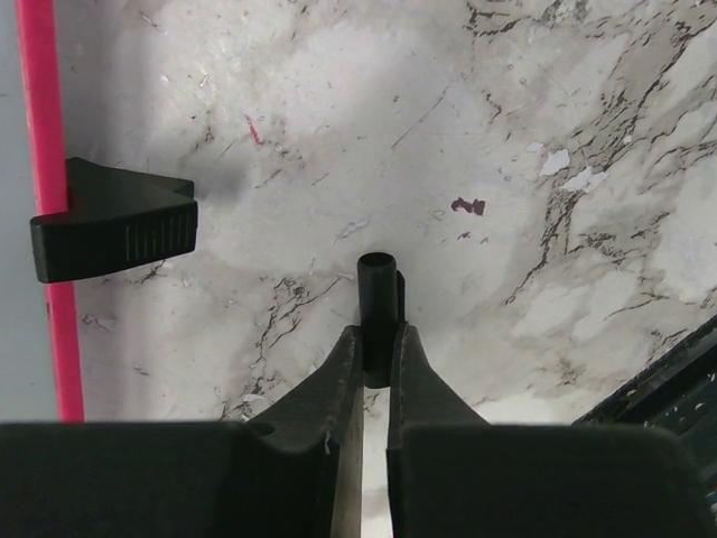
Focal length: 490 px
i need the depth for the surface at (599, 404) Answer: 169 mm
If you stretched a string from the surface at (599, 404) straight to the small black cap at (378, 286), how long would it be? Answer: 99 mm
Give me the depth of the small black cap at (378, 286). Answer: 137 mm
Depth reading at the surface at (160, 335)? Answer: 152 mm
